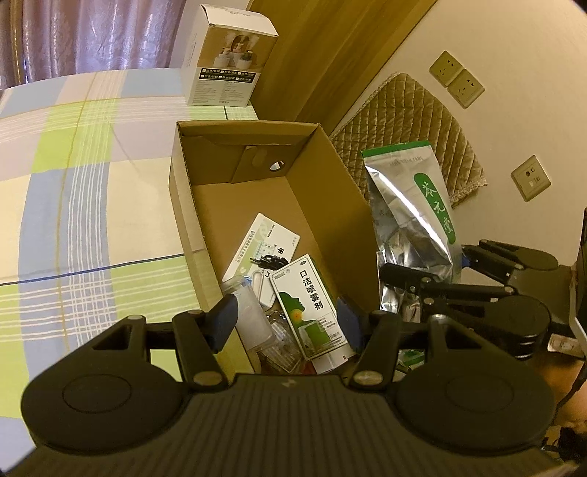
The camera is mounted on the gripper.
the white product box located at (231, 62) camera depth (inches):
16
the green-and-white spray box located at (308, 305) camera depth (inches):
12
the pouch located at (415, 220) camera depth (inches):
7
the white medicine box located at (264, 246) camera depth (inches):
14
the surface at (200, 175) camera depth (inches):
15
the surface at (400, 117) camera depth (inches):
27
